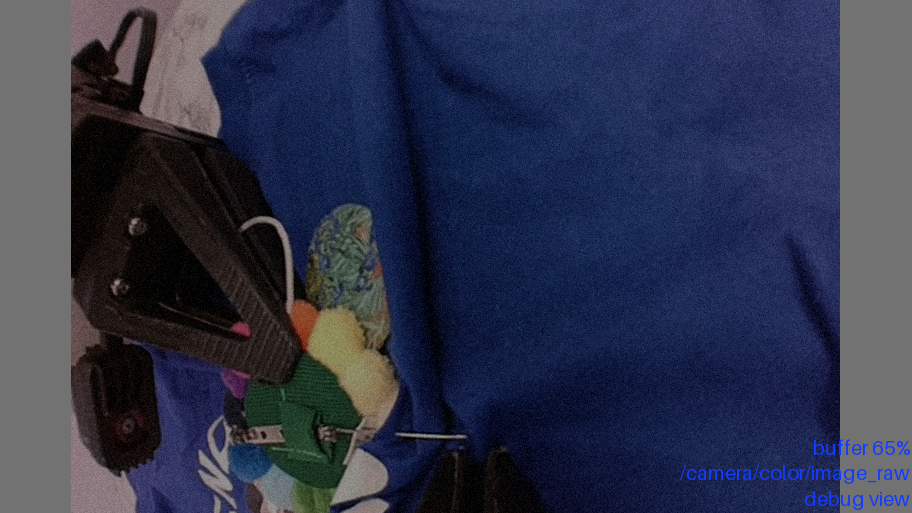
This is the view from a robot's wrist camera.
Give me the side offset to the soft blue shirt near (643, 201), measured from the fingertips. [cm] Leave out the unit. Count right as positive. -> 3.4
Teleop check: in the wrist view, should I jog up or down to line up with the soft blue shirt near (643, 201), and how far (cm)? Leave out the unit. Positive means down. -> -6.0
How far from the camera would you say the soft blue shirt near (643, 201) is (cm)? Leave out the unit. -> 8.2
